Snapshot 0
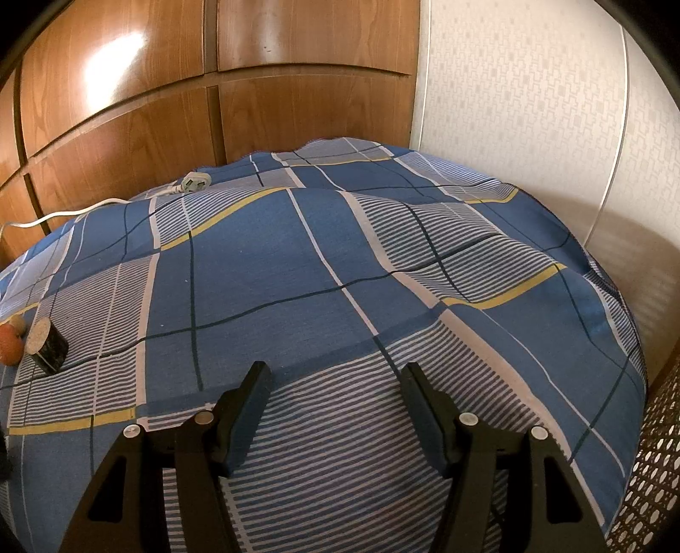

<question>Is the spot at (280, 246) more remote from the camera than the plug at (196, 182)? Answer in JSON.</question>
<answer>{"result": false}</answer>
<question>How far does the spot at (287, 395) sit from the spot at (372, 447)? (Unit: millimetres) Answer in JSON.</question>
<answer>{"result_mm": 43}</answer>
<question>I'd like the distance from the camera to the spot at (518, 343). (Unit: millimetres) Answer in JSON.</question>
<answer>{"result_mm": 112}</answer>
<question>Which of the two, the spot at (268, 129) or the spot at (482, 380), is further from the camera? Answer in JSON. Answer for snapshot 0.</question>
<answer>{"result": "spot at (268, 129)"}</answer>
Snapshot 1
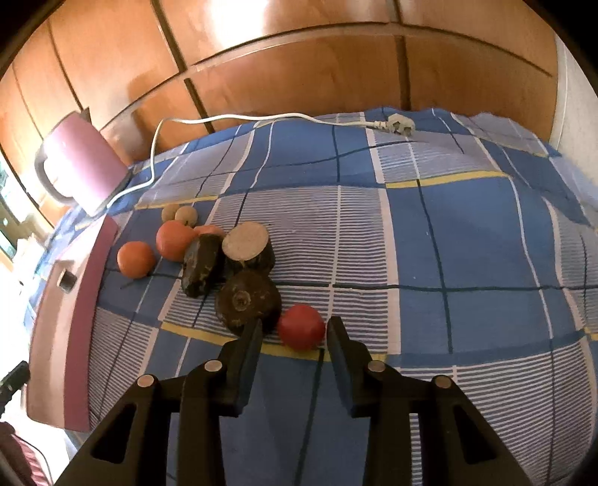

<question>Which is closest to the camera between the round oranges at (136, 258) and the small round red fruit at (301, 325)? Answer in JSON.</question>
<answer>{"result": "small round red fruit"}</answer>
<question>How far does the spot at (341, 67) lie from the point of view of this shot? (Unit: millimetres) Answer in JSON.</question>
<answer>{"result_mm": 265}</answer>
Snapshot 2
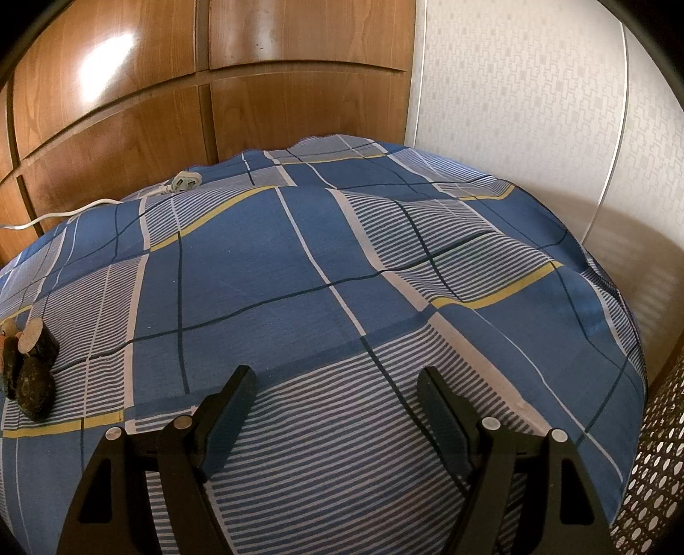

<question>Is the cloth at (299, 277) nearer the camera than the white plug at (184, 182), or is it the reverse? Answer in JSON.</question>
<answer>{"result": "cloth"}</answer>
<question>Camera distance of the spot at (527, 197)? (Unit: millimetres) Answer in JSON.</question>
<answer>{"result_mm": 260}</answer>
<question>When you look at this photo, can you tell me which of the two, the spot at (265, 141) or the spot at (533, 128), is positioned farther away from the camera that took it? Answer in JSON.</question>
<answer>{"result": "spot at (265, 141)"}</answer>
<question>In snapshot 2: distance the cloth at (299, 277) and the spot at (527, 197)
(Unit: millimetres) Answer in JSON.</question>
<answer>{"result_mm": 314}</answer>
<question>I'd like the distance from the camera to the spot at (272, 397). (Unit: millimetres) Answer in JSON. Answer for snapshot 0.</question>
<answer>{"result_mm": 108}</answer>
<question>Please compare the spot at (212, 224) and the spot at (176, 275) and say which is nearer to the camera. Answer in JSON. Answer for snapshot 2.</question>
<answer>{"result": "spot at (176, 275)"}</answer>
